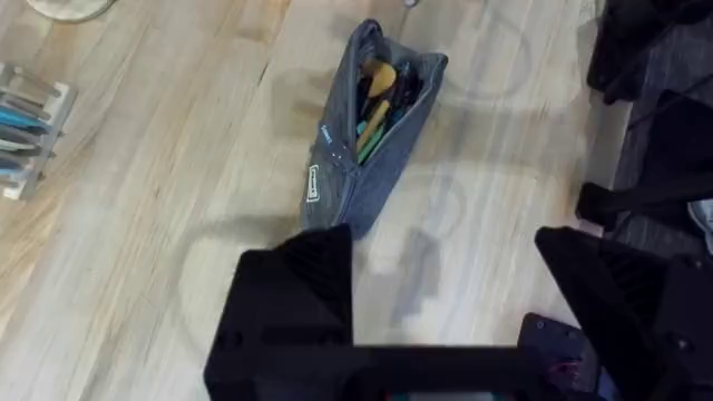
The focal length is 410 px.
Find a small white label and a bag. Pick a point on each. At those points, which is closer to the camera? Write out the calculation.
Small white label: at (313, 194), depth ≈ 41.3 cm
Bag: at (348, 185), depth ≈ 37.0 cm
Depths: 37.0 < 41.3
Answer: bag
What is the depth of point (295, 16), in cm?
47.9
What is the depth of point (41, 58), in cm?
43.6
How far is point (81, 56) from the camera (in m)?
0.441
